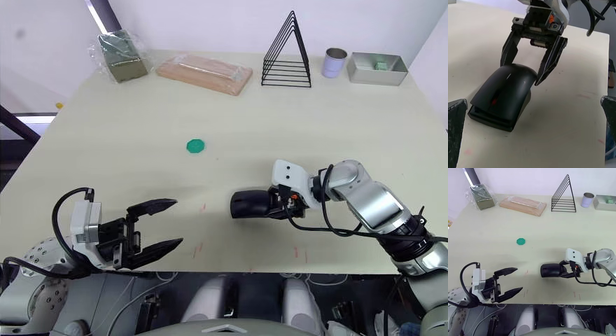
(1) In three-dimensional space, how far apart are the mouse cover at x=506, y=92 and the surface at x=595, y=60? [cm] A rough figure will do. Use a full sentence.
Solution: The real-world distance between the mouse cover at x=506, y=92 and the surface at x=595, y=60 is approximately 29 cm.
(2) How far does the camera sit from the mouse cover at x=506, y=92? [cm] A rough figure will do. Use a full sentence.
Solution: From the lens, the mouse cover at x=506, y=92 is about 23 cm away.
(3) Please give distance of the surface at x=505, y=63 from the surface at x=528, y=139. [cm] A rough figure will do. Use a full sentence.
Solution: The distance of the surface at x=505, y=63 from the surface at x=528, y=139 is about 14 cm.
